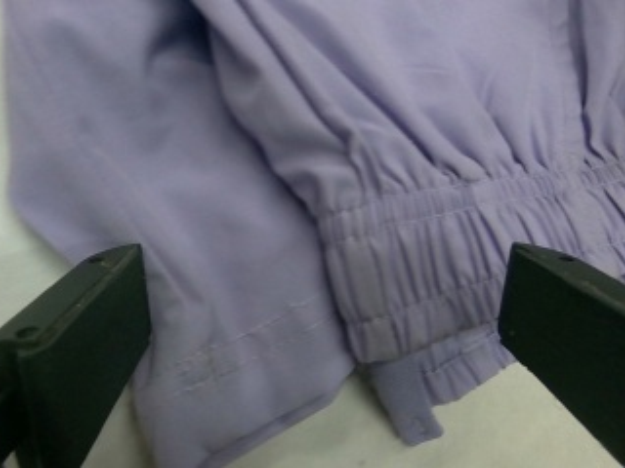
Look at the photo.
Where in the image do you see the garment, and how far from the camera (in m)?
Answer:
x=268, y=195, 0.107 metres
